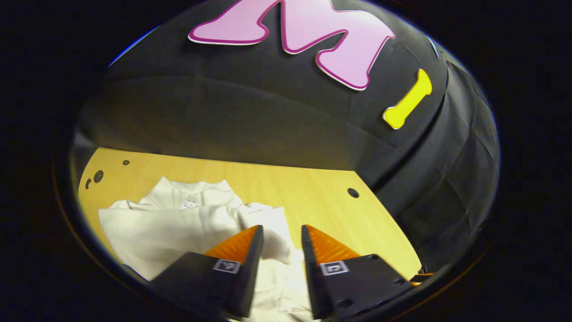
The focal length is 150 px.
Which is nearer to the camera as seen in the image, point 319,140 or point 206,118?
point 206,118

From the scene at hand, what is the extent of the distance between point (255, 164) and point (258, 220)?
200mm

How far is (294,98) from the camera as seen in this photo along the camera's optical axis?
236 millimetres

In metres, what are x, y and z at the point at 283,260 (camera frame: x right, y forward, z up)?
(-0.004, 0.205, -0.194)

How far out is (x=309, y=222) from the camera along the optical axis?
1.032ft

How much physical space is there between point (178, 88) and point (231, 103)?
0.341ft

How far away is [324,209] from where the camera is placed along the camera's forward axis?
14.26 inches

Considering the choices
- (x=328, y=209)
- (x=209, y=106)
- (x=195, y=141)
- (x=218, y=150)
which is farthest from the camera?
(x=328, y=209)

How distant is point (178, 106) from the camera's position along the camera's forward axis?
17.9 centimetres

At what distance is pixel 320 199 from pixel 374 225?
22.5cm

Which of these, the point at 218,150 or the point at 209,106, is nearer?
the point at 209,106

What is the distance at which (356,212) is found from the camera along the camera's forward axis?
389mm

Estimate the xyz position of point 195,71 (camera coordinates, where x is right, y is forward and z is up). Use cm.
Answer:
(-13.9, 13.9, 16.1)

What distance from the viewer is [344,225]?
32.9 centimetres

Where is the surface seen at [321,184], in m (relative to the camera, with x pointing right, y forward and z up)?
(0.113, 0.449, -0.072)

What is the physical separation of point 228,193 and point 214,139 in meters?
0.140

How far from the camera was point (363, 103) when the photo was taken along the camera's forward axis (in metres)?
0.276

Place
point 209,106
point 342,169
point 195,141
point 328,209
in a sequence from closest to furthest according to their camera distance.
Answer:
point 209,106, point 195,141, point 328,209, point 342,169

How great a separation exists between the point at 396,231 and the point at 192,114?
2.324 feet

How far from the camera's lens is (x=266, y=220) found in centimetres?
27.2

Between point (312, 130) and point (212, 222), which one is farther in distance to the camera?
point (312, 130)

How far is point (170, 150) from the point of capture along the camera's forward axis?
0.264 metres

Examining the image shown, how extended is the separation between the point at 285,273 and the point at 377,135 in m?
0.493
